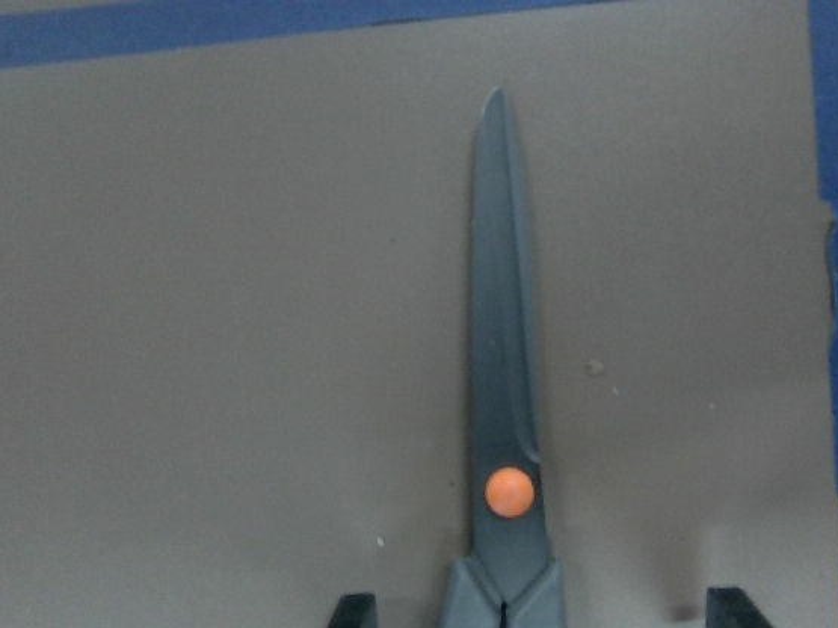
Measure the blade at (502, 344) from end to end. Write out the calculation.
Physical size ≈ 10.6 cm
Edge pixels: (493, 94), (513, 598)
Size in the image = √((513 - 493)² + (598 - 94)²) = 504 px
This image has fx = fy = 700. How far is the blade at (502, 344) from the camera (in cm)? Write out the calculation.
Distance from the camera = focal length · physical size / size in the image = 700 · 10.6 / 504 = 14.7 cm
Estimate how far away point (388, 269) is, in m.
0.149
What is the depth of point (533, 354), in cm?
15.1
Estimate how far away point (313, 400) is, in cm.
15.1
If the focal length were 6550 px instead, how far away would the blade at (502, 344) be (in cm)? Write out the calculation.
Distance from the camera = focal length · physical size / size in the image = 6550 · 10.6 / 504 = 137.8 cm
